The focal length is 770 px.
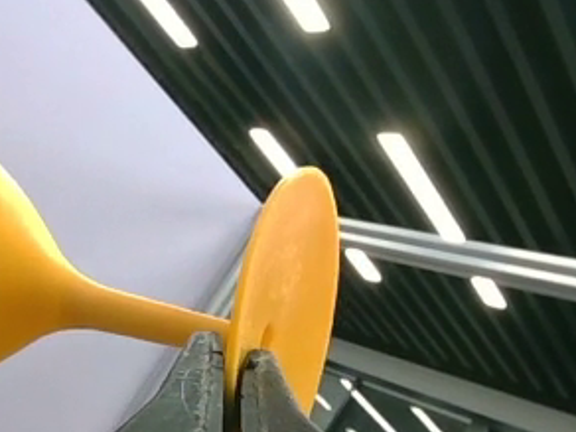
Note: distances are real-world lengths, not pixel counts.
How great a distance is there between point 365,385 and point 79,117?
4.167 metres

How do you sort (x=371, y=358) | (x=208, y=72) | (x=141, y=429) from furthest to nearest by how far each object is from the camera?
(x=371, y=358) > (x=208, y=72) > (x=141, y=429)

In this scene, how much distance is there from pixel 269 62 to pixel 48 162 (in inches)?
87.17

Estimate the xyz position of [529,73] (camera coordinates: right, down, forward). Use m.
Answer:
(0.682, -0.400, 2.260)

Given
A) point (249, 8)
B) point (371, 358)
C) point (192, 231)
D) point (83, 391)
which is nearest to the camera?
point (83, 391)

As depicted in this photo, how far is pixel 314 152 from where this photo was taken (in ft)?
10.968

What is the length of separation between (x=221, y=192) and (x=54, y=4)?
0.317m

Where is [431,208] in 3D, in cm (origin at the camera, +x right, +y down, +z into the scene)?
(56.6, -2.8, 313.6)

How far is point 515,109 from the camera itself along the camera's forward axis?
8.039 ft

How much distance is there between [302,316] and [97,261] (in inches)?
29.39

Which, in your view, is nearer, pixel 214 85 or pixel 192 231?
pixel 192 231

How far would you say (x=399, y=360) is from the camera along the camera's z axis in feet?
15.697

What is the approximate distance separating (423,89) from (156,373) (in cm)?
185.7

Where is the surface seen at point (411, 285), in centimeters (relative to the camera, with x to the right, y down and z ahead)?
(62.1, 35.4, 396.2)

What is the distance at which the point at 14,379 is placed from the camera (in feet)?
2.720

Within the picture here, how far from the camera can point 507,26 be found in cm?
215.4

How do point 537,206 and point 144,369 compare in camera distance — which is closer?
point 144,369

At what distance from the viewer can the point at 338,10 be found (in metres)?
2.508

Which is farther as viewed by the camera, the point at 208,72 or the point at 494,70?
the point at 208,72

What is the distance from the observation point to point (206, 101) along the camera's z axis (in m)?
3.479

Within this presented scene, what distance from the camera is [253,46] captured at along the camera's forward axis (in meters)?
2.939

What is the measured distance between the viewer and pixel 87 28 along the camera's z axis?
2.756ft

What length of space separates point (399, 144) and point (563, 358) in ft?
5.077
